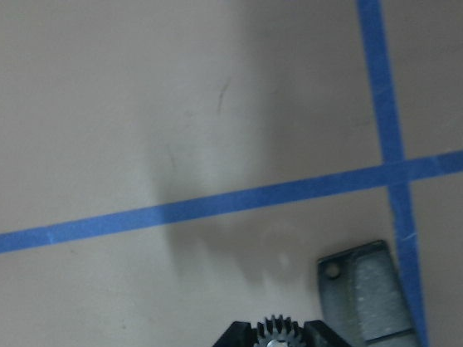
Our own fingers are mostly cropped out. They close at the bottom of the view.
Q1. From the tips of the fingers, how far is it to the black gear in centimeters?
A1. 2.1

